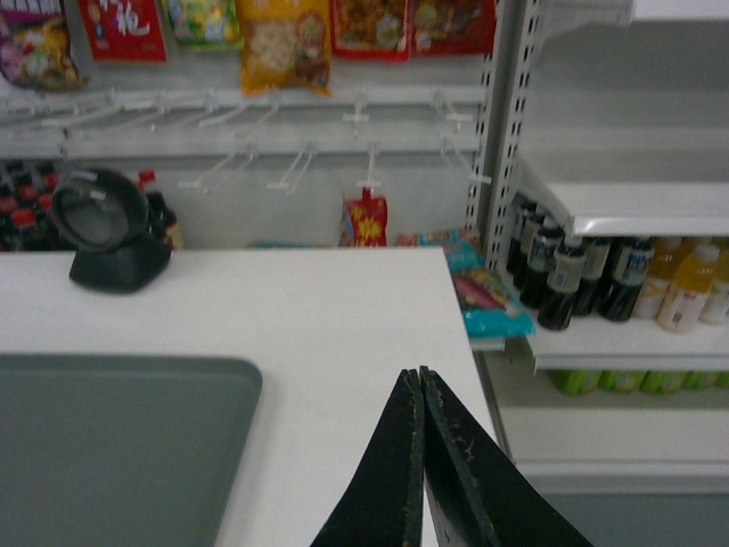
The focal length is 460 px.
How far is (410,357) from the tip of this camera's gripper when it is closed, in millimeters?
333

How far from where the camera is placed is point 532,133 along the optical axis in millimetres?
954

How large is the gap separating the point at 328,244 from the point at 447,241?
0.28m

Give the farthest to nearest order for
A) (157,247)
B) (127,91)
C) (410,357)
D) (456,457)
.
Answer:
(127,91)
(157,247)
(410,357)
(456,457)

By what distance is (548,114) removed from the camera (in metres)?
0.93

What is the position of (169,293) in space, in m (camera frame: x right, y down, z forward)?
(-0.230, 0.012, 0.515)

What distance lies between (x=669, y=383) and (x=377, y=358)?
96.0cm

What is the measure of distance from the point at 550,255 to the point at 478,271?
13.9 cm

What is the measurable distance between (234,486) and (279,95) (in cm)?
75.3

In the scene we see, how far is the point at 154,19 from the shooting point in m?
0.78

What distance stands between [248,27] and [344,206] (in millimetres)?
385

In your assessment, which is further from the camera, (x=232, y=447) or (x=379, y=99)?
(x=379, y=99)

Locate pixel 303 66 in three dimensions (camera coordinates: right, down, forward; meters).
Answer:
(-0.124, -0.388, 0.817)

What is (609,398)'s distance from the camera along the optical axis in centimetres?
108.2

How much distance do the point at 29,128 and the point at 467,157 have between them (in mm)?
894

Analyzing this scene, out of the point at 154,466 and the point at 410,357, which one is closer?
the point at 154,466

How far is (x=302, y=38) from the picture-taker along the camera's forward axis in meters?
0.79

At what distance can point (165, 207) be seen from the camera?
0.94 m

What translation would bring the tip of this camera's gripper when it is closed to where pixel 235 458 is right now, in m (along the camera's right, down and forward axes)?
(-0.110, 0.106, 0.232)

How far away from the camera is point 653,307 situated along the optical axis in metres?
0.92

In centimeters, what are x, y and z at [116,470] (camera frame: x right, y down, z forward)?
(-18.4, 13.5, 32.6)

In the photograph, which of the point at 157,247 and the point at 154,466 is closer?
the point at 154,466

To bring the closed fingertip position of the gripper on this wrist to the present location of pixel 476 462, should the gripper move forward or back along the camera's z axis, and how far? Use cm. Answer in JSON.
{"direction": "back", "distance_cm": 2.9}

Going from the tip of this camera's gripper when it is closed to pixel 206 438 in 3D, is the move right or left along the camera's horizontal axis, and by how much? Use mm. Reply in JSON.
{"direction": "left", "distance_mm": 136}

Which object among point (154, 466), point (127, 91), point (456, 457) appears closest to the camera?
point (456, 457)

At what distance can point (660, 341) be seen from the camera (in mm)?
894

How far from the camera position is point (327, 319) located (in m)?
0.48
